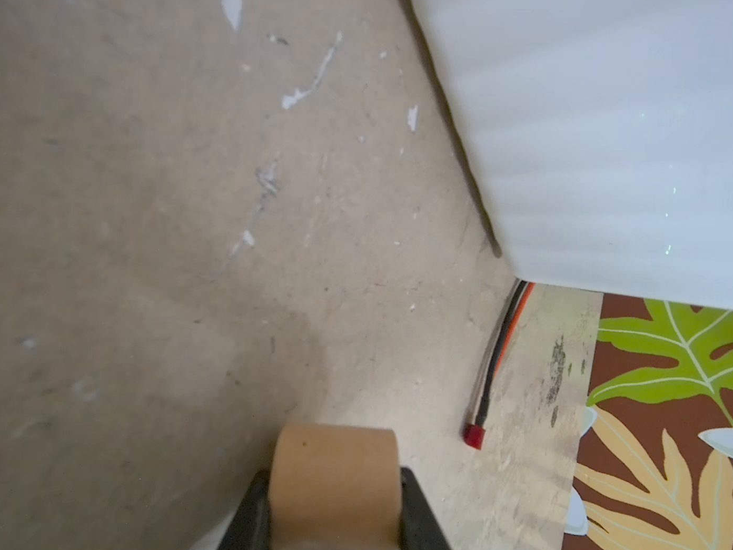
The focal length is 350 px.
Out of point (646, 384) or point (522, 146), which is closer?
point (522, 146)

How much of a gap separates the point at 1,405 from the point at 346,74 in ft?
0.356

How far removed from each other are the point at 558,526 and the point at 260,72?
0.504 m

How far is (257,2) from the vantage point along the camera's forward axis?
83 millimetres

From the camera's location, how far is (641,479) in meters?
0.459

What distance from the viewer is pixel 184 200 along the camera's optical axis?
7.4cm

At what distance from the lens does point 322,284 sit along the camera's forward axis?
107 mm

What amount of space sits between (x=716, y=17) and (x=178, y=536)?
6.39 inches

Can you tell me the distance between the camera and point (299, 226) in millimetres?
99

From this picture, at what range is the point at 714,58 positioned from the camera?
0.303 feet

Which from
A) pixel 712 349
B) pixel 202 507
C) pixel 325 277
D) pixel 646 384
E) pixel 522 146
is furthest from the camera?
pixel 646 384

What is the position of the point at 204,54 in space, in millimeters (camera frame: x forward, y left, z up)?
(75, 35, 44)

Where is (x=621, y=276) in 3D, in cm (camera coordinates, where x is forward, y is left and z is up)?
(16.0, -10.3, -0.1)

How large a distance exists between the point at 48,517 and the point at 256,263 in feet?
0.206

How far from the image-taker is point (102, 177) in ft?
0.203

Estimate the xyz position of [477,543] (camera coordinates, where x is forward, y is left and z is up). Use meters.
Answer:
(0.229, -0.069, -0.159)

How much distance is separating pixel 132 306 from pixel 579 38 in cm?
12.4

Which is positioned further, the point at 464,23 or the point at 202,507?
the point at 464,23

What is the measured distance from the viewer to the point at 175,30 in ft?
0.229

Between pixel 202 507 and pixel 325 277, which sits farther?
pixel 325 277

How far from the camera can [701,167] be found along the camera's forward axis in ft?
0.367

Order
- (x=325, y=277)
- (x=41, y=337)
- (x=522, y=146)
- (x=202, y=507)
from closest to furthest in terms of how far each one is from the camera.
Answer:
1. (x=41, y=337)
2. (x=202, y=507)
3. (x=325, y=277)
4. (x=522, y=146)

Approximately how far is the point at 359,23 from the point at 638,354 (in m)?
0.529
